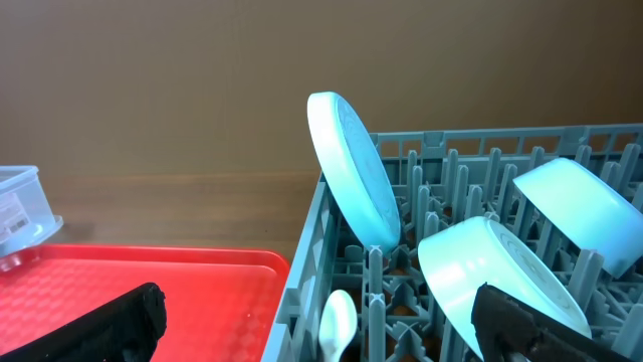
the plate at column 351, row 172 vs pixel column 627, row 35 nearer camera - The plate at column 351, row 172.
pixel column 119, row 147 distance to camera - 67.4 cm.
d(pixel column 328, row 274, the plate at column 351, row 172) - 10.9 cm.
